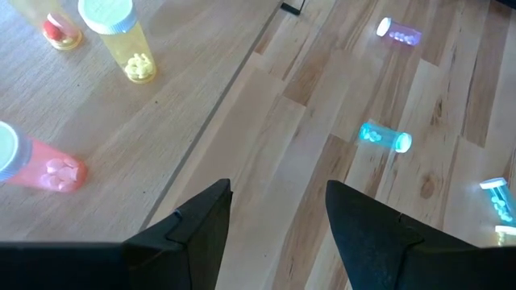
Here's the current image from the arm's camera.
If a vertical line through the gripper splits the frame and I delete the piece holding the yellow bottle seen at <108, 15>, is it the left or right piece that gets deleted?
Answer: Left.
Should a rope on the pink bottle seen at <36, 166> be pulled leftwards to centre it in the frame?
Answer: No.
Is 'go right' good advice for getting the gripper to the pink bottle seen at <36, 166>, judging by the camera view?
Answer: No.
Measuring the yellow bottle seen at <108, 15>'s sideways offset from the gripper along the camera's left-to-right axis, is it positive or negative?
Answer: Negative.
